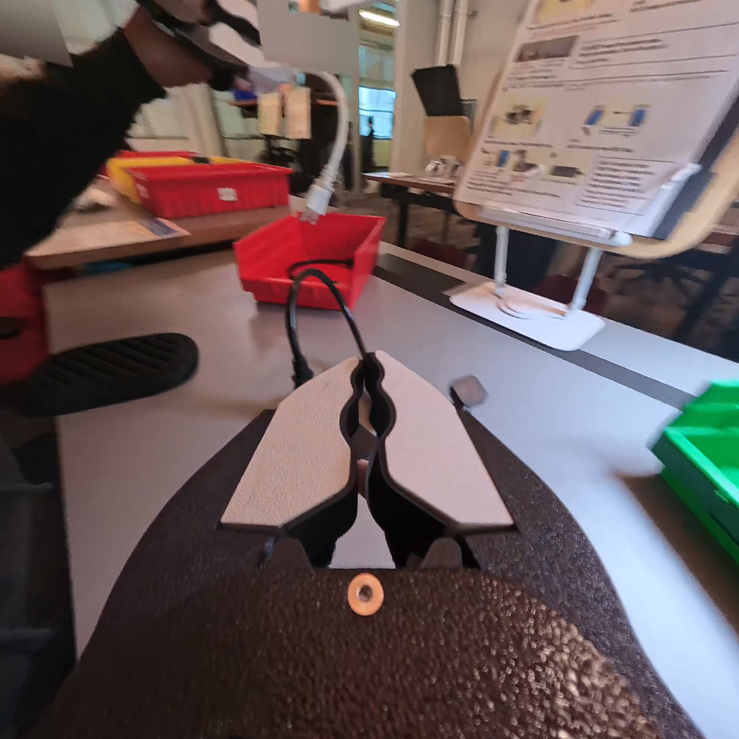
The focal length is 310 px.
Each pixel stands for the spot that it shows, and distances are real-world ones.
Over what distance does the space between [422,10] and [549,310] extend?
5.770 m

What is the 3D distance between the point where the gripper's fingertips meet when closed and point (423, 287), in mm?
541

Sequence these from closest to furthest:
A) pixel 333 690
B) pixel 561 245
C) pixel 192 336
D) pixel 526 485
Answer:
pixel 333 690 → pixel 526 485 → pixel 192 336 → pixel 561 245

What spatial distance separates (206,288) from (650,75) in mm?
733

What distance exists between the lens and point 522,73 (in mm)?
456

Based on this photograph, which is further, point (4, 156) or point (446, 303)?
point (446, 303)

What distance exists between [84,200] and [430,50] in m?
5.545

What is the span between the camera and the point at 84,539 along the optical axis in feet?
0.796

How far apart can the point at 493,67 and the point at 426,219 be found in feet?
6.569

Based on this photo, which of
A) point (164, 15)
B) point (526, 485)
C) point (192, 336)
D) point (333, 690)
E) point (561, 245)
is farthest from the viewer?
point (561, 245)

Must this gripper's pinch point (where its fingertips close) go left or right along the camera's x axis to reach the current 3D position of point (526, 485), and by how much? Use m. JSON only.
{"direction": "right", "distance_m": 0.036}

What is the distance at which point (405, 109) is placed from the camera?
4535mm

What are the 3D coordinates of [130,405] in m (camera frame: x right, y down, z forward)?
(-0.278, 0.041, 0.361)

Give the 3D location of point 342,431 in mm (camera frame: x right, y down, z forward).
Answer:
(-8, 17, 86)

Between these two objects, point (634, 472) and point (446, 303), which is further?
point (446, 303)

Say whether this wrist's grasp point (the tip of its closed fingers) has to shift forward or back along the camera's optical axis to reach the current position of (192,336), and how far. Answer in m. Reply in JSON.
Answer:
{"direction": "forward", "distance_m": 0.336}

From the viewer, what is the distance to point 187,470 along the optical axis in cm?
29.3

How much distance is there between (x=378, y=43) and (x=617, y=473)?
6.735 meters

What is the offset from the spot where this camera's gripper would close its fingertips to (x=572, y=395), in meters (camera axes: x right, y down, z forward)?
(0.256, 0.041, 0.246)

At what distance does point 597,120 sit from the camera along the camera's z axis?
0.401 meters

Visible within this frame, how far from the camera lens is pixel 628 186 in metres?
0.384

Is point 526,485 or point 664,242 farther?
point 664,242

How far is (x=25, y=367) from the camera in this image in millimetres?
668

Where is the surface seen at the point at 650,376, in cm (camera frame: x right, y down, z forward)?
(38.3, 0.9, 42.3)

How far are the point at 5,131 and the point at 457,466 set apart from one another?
1.720ft

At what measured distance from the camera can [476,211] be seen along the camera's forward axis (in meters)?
0.512

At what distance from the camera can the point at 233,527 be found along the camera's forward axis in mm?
62
